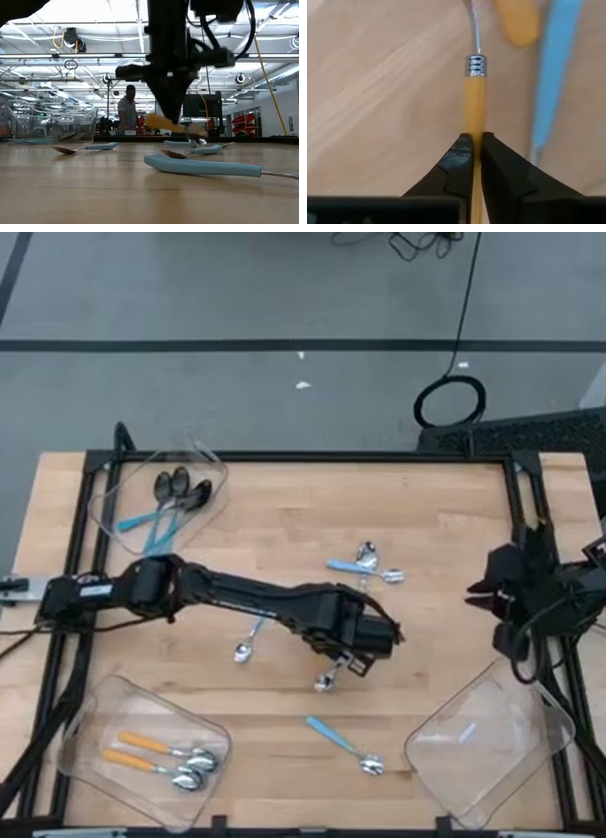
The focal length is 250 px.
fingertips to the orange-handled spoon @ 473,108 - 20 millimetres
